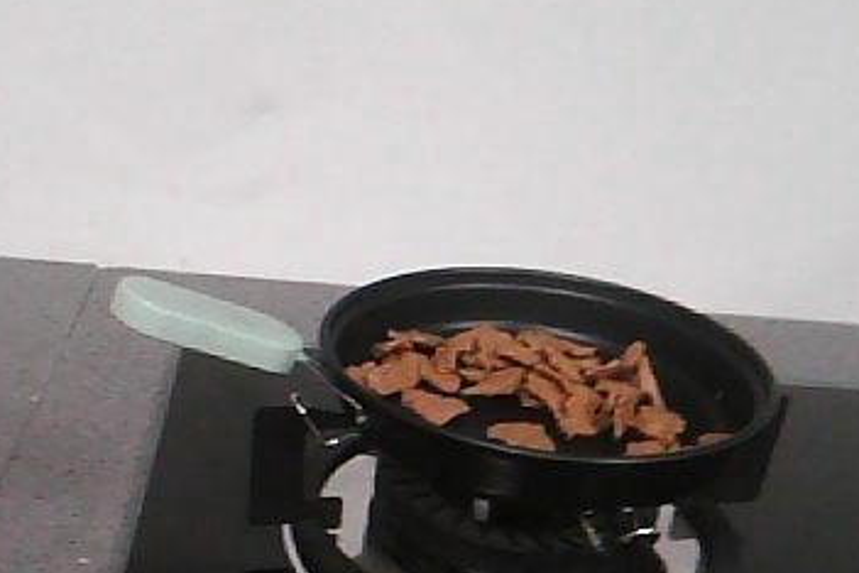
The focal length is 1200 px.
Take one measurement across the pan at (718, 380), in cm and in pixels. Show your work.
Real size: about 21.4 cm
Opposite edges: (127, 322), (776, 427)
Size in pixels = sqrt((776 - 127)^2 + (427 - 322)^2) = 657 px
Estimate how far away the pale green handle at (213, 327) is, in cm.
38.8
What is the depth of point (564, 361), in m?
0.453
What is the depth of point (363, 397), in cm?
39.9
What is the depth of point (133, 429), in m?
0.543
